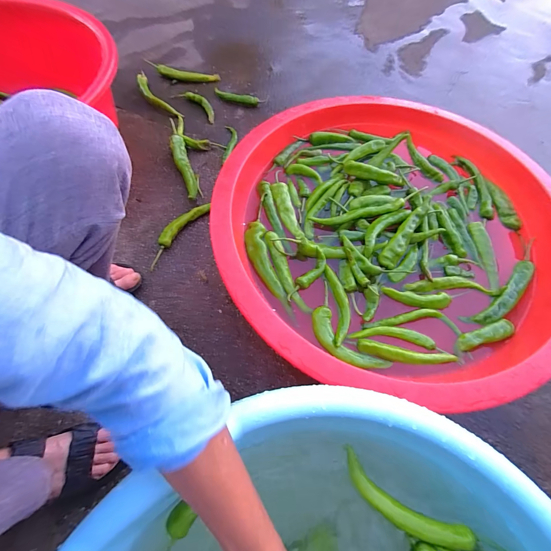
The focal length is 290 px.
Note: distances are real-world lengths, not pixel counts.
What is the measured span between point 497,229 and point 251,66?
94.7cm

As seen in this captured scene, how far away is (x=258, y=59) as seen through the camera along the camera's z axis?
1.03 meters

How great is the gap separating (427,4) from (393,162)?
115.0cm

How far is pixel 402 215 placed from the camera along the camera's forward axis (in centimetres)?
55.1

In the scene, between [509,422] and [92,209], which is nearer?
[92,209]

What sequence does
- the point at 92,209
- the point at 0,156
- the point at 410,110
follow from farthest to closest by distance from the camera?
the point at 410,110
the point at 92,209
the point at 0,156

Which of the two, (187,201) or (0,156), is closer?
(0,156)

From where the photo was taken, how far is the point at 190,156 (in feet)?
2.65

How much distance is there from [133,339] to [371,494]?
326mm

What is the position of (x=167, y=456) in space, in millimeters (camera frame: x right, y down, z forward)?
(-73, 124, 205)

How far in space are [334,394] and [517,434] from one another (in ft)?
1.35

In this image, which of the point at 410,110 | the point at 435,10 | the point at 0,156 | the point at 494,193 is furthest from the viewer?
the point at 435,10

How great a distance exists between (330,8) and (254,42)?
1.265ft

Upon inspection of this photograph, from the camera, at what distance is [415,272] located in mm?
527

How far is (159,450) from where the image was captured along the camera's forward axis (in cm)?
20.5

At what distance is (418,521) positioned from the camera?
0.31 m

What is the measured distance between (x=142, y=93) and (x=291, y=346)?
0.91m

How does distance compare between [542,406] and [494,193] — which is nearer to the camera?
[542,406]

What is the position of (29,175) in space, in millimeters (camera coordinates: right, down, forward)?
(-218, -89, 273)

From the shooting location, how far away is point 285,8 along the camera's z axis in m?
1.17

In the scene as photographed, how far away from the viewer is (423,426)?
0.31m

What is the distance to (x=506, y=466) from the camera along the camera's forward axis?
0.29 metres

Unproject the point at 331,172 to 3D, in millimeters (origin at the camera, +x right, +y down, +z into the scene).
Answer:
(132, -236, 645)
